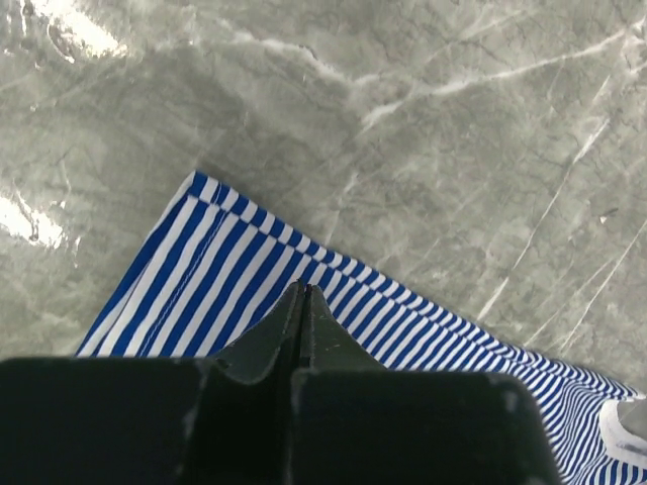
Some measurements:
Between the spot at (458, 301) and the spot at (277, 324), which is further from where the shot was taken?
The spot at (458, 301)
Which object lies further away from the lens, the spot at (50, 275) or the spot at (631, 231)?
The spot at (631, 231)
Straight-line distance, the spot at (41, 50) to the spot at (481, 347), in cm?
26.7 centimetres
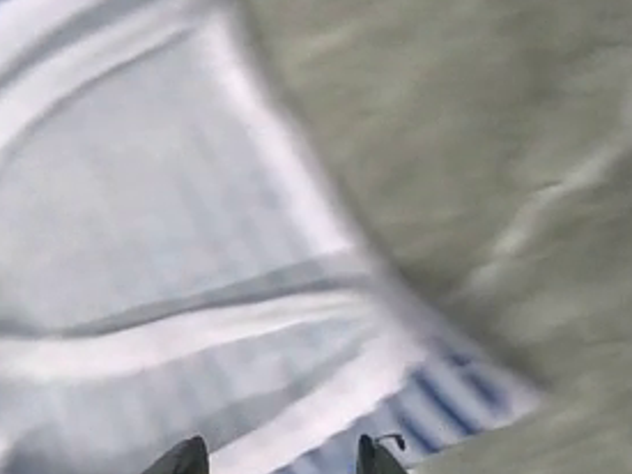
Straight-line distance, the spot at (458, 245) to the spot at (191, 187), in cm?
6.9 centimetres
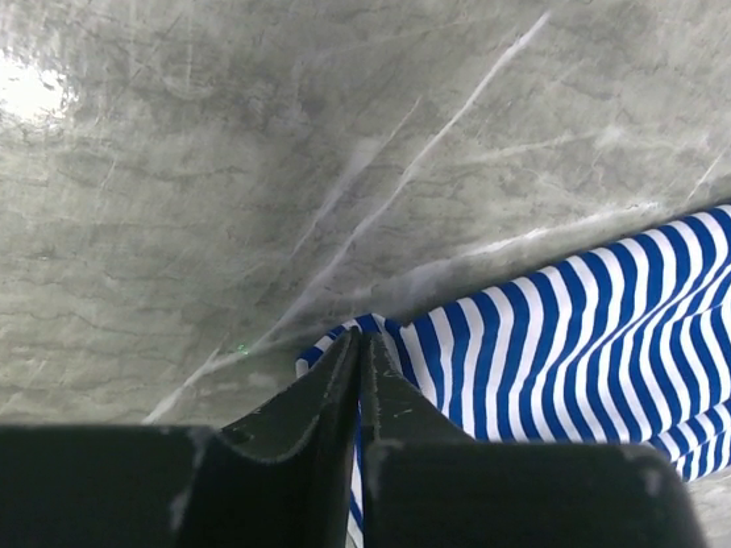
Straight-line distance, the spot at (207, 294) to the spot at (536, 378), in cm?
11.3 centimetres
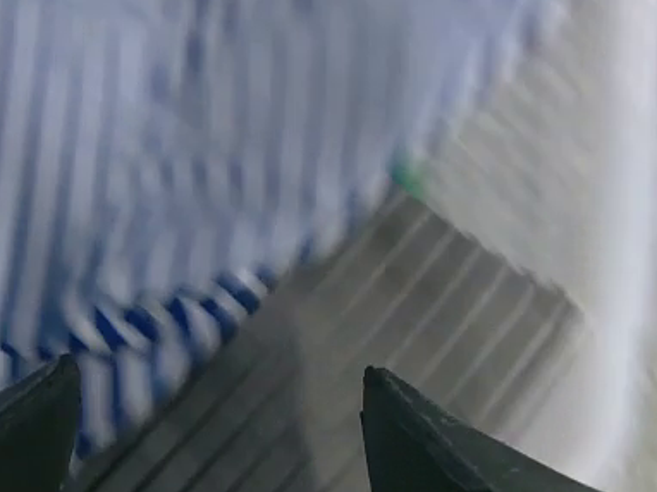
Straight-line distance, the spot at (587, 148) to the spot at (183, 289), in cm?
21.4 centimetres
